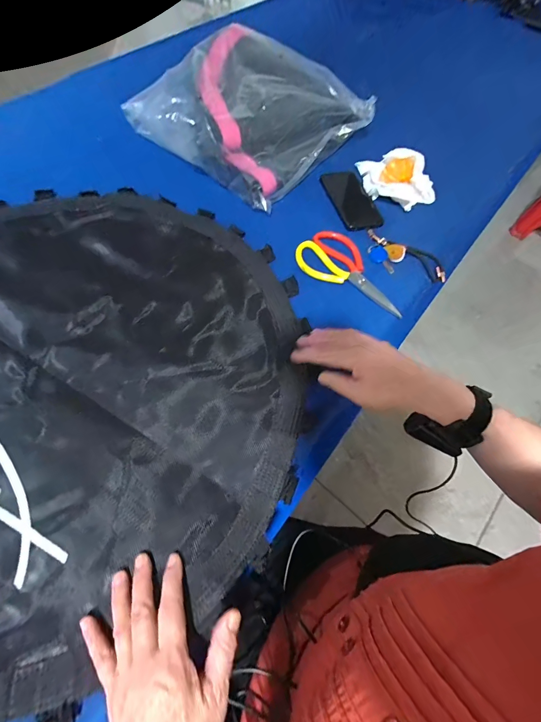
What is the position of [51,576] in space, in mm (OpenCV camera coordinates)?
(-234, 230, 353)

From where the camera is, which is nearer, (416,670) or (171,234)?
(416,670)

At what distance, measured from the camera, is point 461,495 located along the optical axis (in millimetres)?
1075

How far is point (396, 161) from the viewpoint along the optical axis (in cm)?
64.2

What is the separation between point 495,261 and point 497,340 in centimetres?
57.0

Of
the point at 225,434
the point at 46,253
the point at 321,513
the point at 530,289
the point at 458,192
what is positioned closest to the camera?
the point at 225,434

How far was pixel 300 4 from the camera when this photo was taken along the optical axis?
53.36 inches

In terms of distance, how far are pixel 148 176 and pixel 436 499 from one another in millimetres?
1244

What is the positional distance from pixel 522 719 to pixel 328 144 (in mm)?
841

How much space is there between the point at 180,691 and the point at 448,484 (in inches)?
41.18

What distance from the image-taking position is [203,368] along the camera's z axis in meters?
0.488

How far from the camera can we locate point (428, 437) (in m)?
0.417

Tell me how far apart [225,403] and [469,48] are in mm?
1491

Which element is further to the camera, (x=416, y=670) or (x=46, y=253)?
(x=46, y=253)

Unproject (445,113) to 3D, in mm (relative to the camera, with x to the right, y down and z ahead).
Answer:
(679, -960, 1280)

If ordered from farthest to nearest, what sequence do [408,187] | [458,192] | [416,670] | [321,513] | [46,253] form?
[458,192] → [321,513] → [408,187] → [46,253] → [416,670]

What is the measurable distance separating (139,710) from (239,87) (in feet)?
3.025

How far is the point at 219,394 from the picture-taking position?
46.4 cm

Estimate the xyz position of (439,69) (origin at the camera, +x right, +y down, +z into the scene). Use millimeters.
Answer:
(621, -1070, 1211)

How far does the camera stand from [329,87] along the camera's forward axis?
75.5cm

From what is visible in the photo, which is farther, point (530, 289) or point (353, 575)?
point (530, 289)

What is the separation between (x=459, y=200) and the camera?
1395 mm

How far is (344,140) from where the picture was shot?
75.5 centimetres
